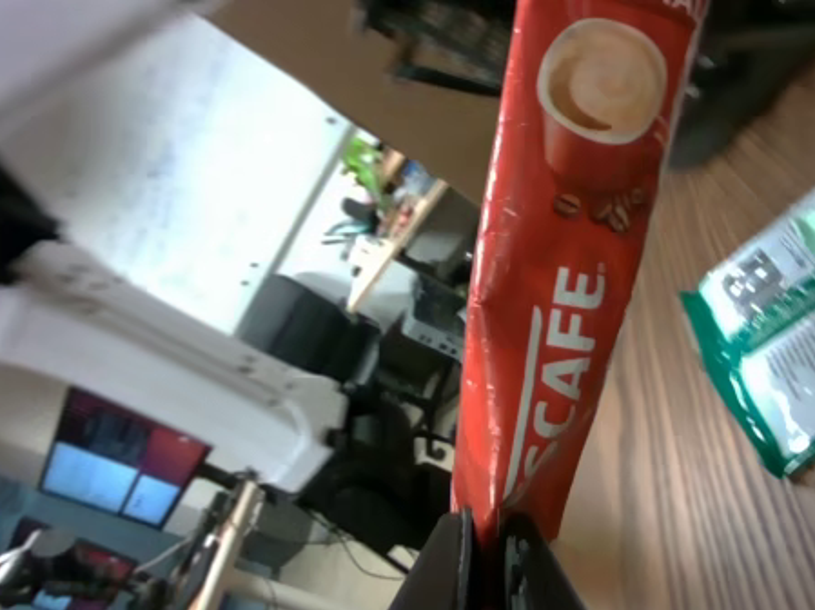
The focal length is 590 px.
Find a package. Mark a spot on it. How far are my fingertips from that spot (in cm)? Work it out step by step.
Where the fingertips would meet: at (488, 541), depth ≈ 9.5 cm
Package: at (601, 51), depth ≈ 7.8 cm
Forward = object depth - fingertip depth = 7.8 - 9.5 = -1.7 cm
Right of the fingertips ≈ 1.5 cm
Down from the fingertips ≈ -7.1 cm
Distance = √(forward² + right² + down²) = √((-1.7)² + 1.5² + (-7.1)²) = 7.5 cm
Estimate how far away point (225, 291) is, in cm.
278.7
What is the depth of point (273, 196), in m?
2.464
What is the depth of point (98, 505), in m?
1.581
